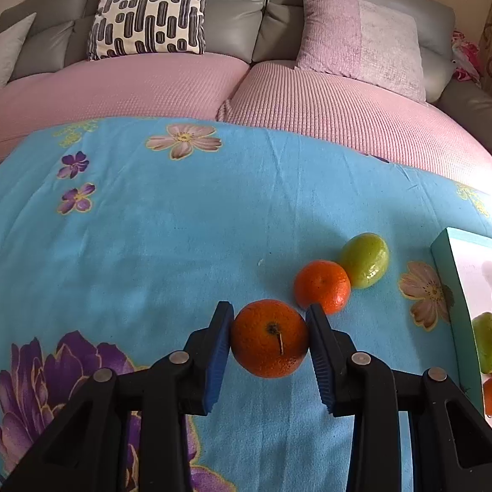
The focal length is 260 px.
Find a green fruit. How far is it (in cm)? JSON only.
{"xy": [364, 258], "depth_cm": 18.0}
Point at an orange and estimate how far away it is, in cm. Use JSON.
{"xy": [267, 334], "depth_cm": 9.8}
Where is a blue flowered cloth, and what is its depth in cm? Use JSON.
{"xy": [106, 241], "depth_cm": 18.1}
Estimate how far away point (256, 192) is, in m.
0.242
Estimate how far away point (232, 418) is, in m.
0.123
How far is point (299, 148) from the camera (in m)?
0.301
